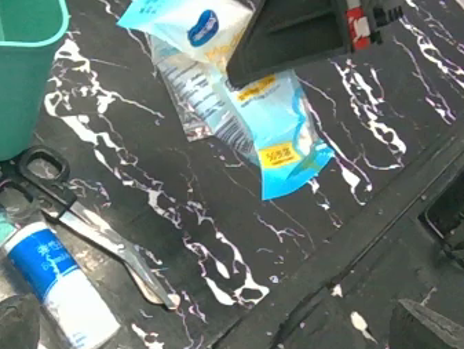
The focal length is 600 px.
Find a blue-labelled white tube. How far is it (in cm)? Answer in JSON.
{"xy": [62, 288], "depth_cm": 35.5}
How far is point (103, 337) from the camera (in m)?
0.356
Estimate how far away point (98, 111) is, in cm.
44.8
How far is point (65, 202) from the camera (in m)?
0.404
